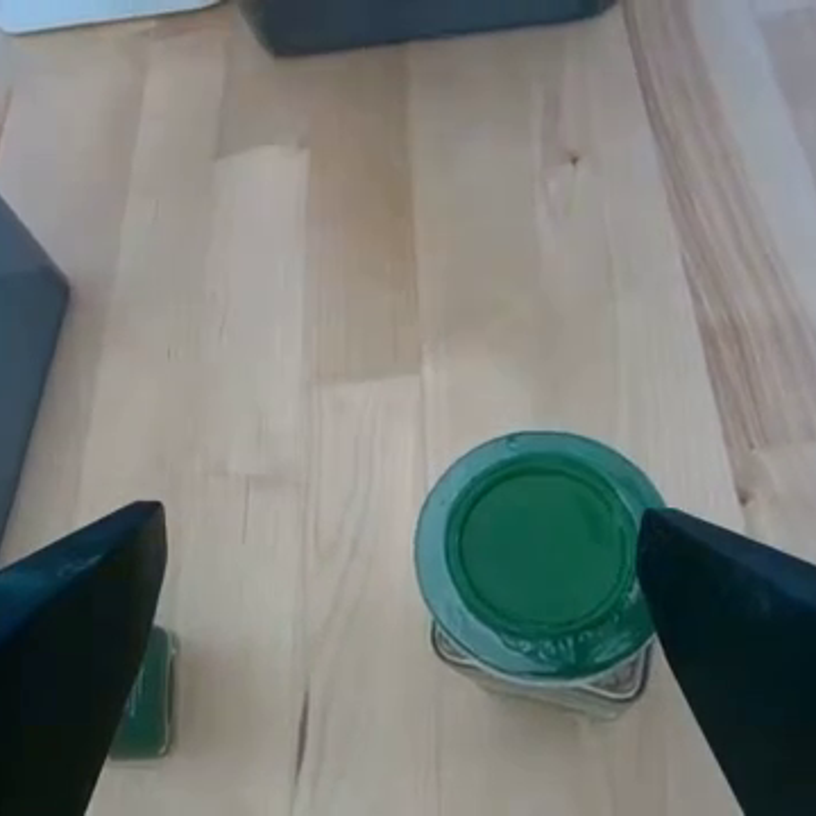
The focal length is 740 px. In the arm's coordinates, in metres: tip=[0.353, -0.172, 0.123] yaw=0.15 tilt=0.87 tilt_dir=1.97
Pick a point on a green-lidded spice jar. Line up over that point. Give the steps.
Green-lidded spice jar: pixel (540, 499)
Going straight down, the gripper lands at: (415, 588)
Error right in the picture ≈ 0.023 m
Error up in the picture ≈ 0.014 m
Picture right, in the arm's axes = (cos(yaw), sin(yaw)) = (cos(0.15), sin(0.15)) = (0.989, 0.149)
Picture up, in the arm's axes = (-sin(yaw), cos(yaw)) = (-0.149, 0.989)
Move = error right × picture right + error up × picture up = 0.023 × (0.989, 0.149) + 0.014 × (-0.149, 0.989) = (0.021, 0.017) m
New position = tip + move = (0.353, -0.172) + (0.021, 0.017) = (0.374, -0.155) m
Length of the move = √(0.021² + 0.017²) = 0.027 m
Lined up before the move (within 0.02 m)? 0.027 ≥ 0.02, so no
